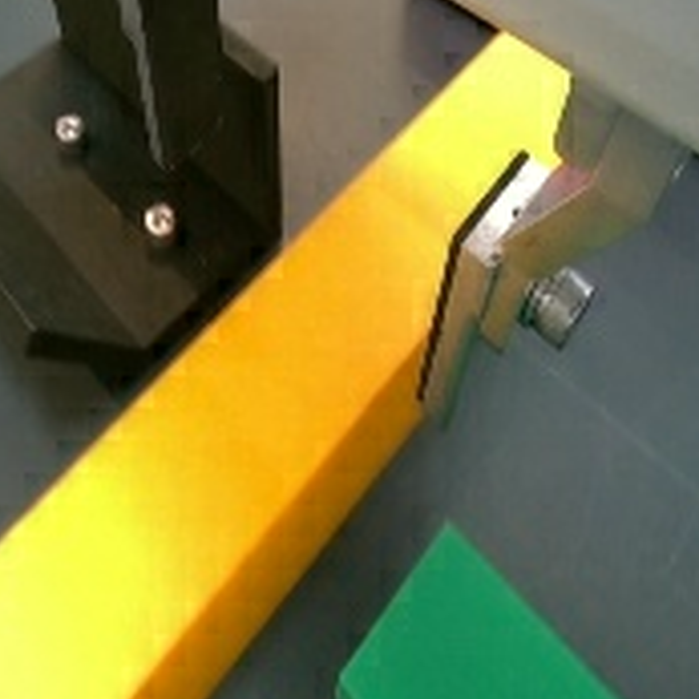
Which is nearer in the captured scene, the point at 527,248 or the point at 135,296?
the point at 527,248

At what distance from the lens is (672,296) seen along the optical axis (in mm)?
208

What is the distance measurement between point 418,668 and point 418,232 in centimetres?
8.5

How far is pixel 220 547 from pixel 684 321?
155 millimetres

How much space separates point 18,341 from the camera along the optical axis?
0.143 m

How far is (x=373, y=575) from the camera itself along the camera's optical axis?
0.524ft

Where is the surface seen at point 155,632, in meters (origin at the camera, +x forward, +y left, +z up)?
(0.113, 0.036, -0.040)

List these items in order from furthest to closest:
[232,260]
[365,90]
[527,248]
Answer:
[365,90], [232,260], [527,248]

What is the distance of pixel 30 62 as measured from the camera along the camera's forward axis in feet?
0.774

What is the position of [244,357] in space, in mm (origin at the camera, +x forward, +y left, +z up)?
(142, 24, -1)

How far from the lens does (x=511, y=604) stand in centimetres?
11.1

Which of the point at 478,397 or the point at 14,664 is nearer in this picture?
the point at 14,664

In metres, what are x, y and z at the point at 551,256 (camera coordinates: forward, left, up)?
(0.094, -0.028, 0.010)

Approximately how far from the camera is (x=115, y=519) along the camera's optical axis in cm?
12.2

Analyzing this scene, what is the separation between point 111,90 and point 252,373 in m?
0.136

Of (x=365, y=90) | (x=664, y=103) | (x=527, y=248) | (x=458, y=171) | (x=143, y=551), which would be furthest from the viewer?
(x=365, y=90)

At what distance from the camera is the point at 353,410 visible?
0.138m

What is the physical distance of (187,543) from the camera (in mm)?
121

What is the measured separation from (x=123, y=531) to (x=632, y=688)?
119mm

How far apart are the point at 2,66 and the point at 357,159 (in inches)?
5.95

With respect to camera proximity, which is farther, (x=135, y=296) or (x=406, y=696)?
(x=135, y=296)

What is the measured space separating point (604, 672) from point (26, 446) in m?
0.156

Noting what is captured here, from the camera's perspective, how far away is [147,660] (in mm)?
110
